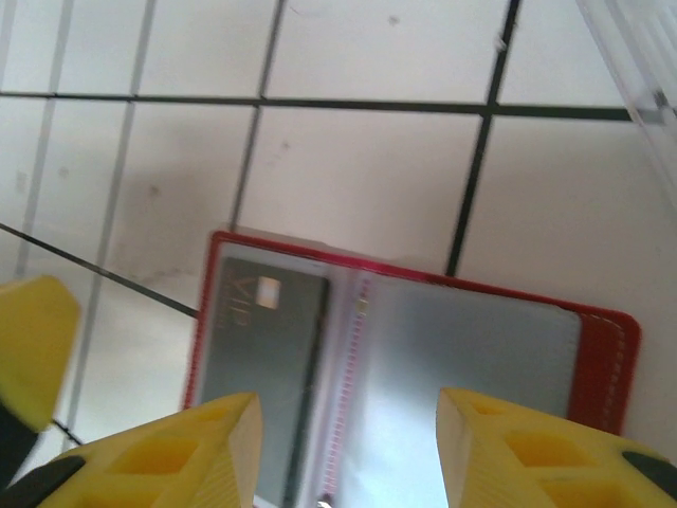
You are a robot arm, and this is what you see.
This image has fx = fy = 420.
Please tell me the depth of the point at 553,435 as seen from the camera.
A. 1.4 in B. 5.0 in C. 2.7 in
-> C. 2.7 in
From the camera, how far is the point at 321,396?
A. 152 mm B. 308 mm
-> A. 152 mm
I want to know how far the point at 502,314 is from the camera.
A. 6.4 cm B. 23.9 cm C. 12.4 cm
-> C. 12.4 cm
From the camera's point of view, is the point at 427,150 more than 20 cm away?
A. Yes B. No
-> B. No
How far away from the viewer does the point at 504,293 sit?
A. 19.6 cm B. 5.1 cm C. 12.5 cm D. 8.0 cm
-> C. 12.5 cm
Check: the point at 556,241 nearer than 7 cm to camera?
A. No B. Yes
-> A. No
